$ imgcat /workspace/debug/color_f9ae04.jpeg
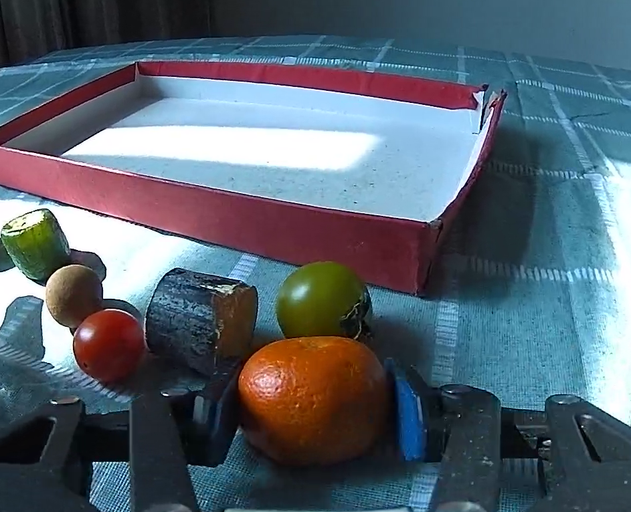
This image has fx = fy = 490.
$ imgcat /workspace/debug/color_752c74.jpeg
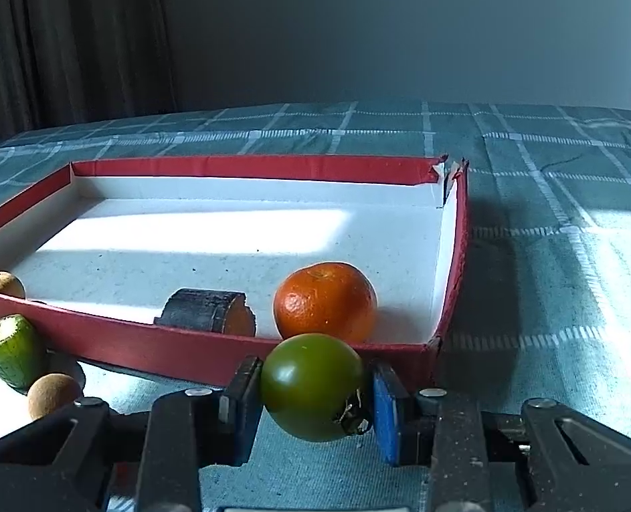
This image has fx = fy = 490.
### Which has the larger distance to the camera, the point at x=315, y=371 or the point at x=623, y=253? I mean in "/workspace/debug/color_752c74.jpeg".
the point at x=623, y=253

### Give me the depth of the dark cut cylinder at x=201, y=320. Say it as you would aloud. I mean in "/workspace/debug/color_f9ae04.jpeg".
fifteen centimetres

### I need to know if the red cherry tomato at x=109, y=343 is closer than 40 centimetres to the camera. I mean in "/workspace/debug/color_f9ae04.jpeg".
yes

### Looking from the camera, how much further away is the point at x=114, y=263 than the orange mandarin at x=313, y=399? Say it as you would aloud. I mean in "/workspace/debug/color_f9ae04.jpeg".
twelve centimetres

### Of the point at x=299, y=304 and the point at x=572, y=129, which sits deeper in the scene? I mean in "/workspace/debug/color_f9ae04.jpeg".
the point at x=572, y=129

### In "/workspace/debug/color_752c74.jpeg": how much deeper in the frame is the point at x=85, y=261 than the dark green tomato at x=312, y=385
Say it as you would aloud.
eighteen centimetres

